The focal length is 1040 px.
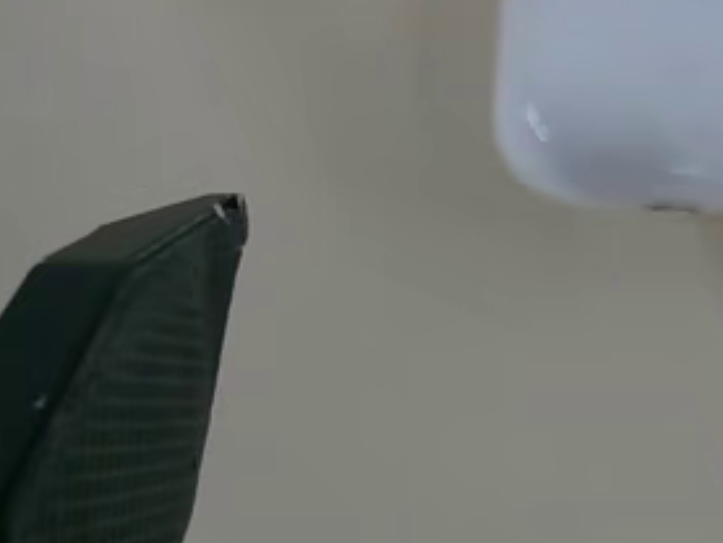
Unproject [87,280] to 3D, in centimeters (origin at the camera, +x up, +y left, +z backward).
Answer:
(0.0, 1.9, -7.7)

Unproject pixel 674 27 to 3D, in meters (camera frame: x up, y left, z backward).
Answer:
(0.031, -0.040, -0.125)

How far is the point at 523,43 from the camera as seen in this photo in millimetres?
132

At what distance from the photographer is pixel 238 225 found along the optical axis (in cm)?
10.4

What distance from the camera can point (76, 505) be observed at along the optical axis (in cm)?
6.9

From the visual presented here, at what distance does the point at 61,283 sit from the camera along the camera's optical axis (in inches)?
3.05

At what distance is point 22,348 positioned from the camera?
7.2 centimetres

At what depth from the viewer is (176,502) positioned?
86mm

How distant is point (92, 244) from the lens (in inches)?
3.38

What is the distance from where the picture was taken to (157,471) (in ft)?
0.265

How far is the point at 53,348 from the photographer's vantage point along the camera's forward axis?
0.071 meters

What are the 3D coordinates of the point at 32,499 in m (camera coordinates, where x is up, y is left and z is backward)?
(-0.013, 0.019, -0.065)
